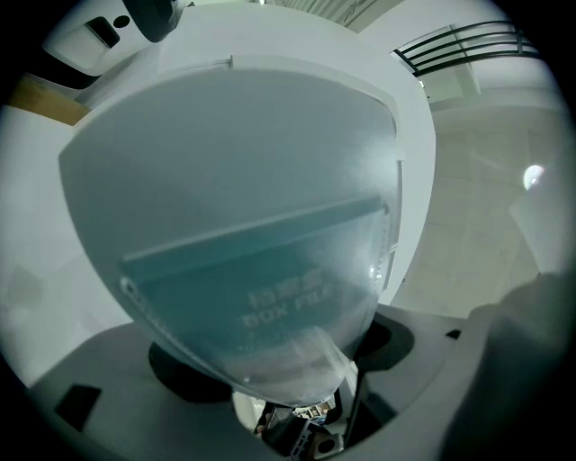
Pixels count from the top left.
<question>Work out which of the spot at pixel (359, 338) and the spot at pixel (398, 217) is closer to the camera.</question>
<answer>The spot at pixel (359, 338).</answer>
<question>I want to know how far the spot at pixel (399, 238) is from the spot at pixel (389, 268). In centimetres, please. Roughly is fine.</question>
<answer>18 centimeters.</answer>
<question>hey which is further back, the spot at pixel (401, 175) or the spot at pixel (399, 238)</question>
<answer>The spot at pixel (399, 238).</answer>
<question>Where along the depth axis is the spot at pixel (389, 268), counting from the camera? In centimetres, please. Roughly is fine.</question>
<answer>62 centimeters.</answer>
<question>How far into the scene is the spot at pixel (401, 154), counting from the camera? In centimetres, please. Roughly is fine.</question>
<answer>43 centimeters.</answer>
